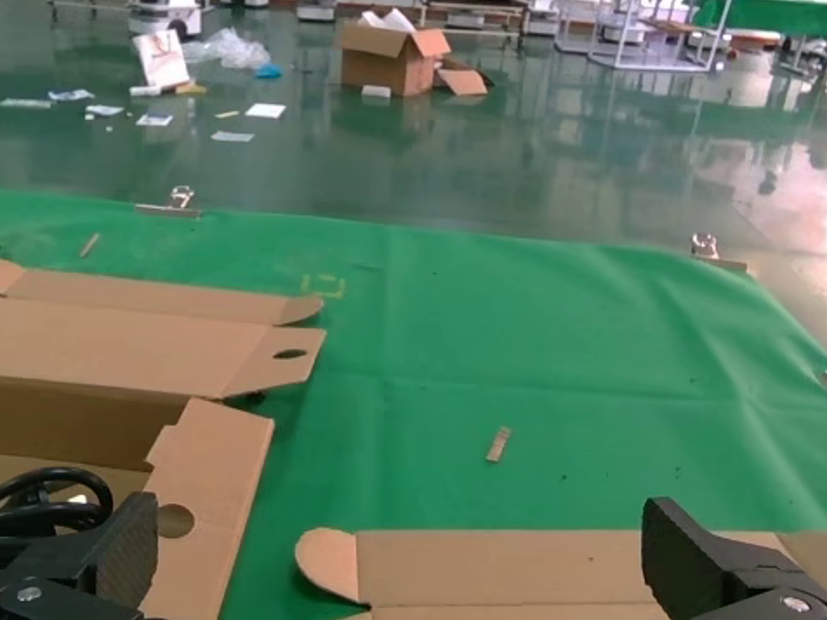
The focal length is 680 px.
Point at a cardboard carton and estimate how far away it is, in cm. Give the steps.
Location: (393, 59)
Edge pixels: (343, 56), (433, 63)
Span in the image = sqrt((433 - 343)^2 + (63 - 56)^2) = 90 px
Physical span ≈ 56.7 cm
Depth = focal length * physical span / span in the image = 680 * 56.7 / 90 = 428.4 cm
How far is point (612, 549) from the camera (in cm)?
37.2
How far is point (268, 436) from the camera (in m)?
0.361
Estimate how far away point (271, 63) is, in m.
4.805
